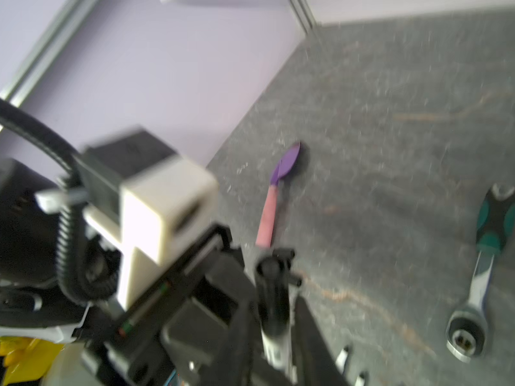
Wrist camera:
Operator: For alignment with the purple spoon at (287, 162), what lateral step should the arm take? I need it in cm. Roughly is fine. Say it as you would aloud.
Robot: Right: three centimetres.
Operator: Distance from the jaw tips to the purple spoon at (287, 162) along the approach axis? I need it in cm. Roughly is fine. Say it as you would aloud.
Robot: Thirty-one centimetres.
